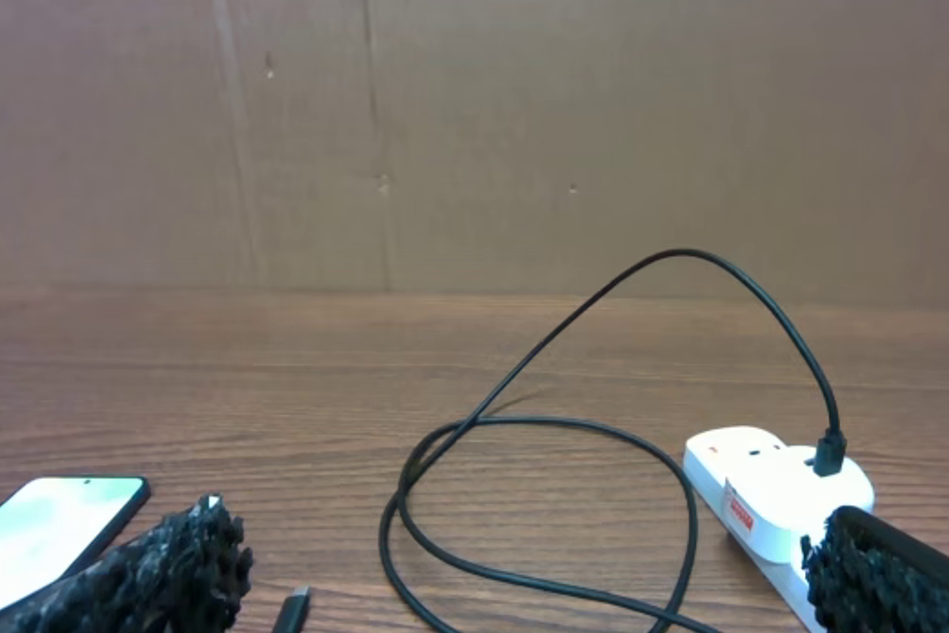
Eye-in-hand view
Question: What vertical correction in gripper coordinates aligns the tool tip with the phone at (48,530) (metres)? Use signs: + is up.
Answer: -0.168

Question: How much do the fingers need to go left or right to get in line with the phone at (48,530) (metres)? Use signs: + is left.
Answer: +0.270

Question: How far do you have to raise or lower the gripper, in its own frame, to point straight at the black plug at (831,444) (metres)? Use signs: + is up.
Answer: -0.104

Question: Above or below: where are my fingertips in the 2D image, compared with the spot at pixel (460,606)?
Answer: above

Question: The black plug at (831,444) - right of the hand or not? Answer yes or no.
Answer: yes

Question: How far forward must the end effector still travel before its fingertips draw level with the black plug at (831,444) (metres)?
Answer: 0.164

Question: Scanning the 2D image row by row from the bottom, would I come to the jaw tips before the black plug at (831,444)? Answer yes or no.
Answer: yes

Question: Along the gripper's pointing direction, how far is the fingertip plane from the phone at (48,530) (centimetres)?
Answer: 17.0

